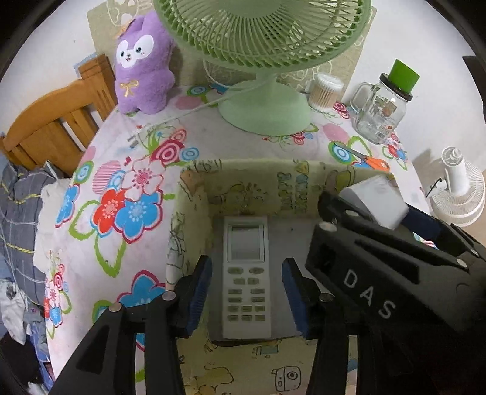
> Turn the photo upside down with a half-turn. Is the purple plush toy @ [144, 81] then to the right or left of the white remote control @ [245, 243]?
Right.
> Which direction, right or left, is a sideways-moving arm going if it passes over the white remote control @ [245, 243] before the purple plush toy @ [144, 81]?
Left.
